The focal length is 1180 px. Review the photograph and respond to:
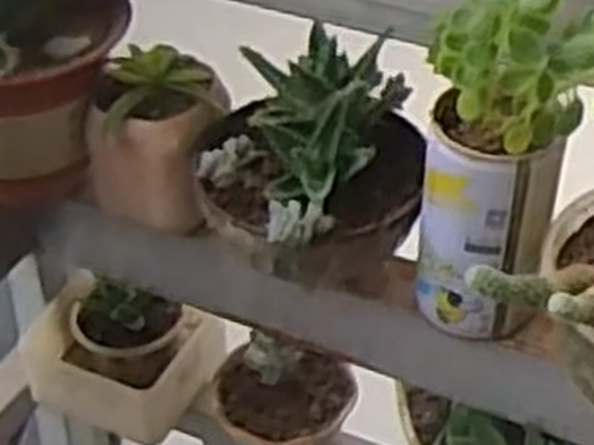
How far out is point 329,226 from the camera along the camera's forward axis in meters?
0.581

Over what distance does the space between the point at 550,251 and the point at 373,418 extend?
208mm

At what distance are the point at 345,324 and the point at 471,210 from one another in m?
0.127

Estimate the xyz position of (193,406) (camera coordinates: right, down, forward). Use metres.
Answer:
(-0.069, 0.123, 0.776)

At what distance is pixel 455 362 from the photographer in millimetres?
643

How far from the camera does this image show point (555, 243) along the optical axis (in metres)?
0.579

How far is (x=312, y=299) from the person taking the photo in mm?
656

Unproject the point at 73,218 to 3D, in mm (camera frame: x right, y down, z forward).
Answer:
(-138, -2, 728)

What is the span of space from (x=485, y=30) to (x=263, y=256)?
0.169 m

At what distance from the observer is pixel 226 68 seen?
0.680 meters

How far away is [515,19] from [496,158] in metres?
0.071

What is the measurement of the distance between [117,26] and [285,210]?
16.3cm

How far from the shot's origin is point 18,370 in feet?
2.519

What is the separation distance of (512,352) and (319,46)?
187 mm

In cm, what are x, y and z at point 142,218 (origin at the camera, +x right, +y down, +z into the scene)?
(-8.8, -0.2, 67.3)

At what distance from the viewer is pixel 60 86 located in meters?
0.634

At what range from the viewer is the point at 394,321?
64.5 cm

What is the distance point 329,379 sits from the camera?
746 mm
